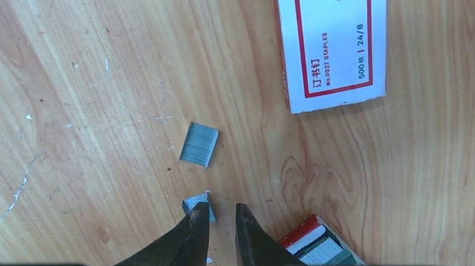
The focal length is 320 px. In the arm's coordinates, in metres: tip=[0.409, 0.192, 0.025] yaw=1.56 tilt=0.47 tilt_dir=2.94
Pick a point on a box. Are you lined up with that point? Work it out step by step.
Box: at (332, 14)
Going straight down, the gripper lands at: (220, 203)
Error right in the picture ≈ 0.039 m
Error up in the picture ≈ 0.083 m
Picture right, in the arm's axes = (cos(yaw), sin(yaw)) = (cos(1.56), sin(1.56)) = (0.011, 1.000)
Picture up, in the arm's axes = (-sin(yaw), cos(yaw)) = (-1.000, 0.011)
Move = error right × picture right + error up × picture up = 0.039 × (0.011, 1.000) + 0.083 × (-1.000, 0.011) = (-0.083, 0.040) m
Goal = tip + move = (0.409, 0.192) + (-0.083, 0.040) = (0.326, 0.232) m
Length of the move = √((-0.083)² + 0.040²) = 0.092 m
Lined up (within 0.02 m)? 0.092 ≥ 0.02, so no
